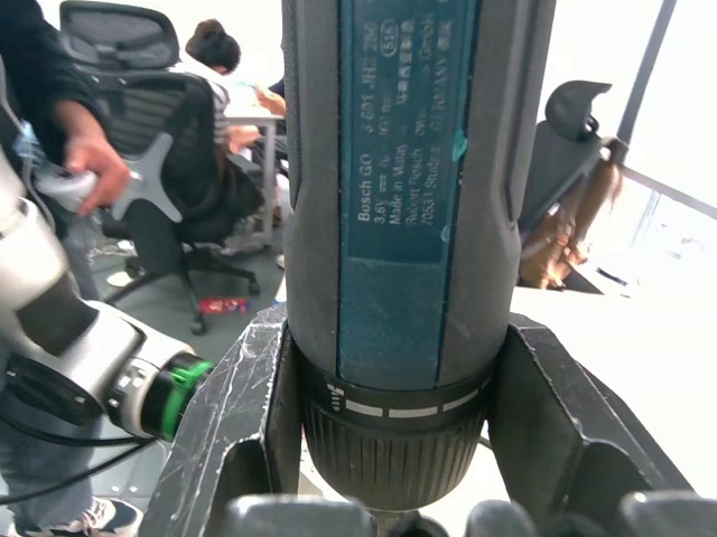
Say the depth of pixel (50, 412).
roughly 267 millimeters
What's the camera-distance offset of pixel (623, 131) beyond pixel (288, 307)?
roughly 1027 millimeters
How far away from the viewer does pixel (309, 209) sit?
roughly 62 millimeters
